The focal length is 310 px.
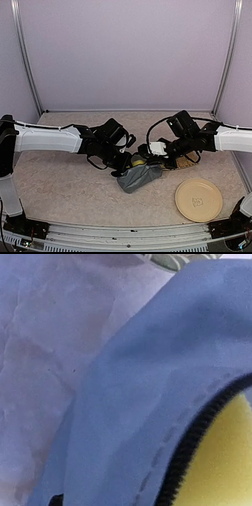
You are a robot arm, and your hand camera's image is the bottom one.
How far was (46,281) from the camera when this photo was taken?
0.521ft

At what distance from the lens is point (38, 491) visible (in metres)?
0.156

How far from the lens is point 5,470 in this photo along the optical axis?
0.151 metres

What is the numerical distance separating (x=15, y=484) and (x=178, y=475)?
0.394 feet

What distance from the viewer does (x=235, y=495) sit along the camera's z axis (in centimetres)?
8.1

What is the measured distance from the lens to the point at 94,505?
0.070 meters

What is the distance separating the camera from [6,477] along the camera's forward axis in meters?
0.151

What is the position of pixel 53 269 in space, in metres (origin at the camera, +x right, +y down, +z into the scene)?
(-0.040, -0.062, 0.160)

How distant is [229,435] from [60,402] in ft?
0.333

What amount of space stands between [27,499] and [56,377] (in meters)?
0.072

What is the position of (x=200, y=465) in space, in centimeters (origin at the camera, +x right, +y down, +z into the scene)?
(2.2, 2.5, 8.6)

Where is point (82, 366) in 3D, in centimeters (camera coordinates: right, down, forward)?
(-2.5, -0.8, 17.3)

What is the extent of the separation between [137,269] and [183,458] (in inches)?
6.10

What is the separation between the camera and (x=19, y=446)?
155 millimetres

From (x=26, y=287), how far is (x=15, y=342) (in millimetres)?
31

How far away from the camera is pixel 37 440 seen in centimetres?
16.0

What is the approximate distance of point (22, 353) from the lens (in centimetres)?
15.4

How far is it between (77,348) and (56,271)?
0.046 meters
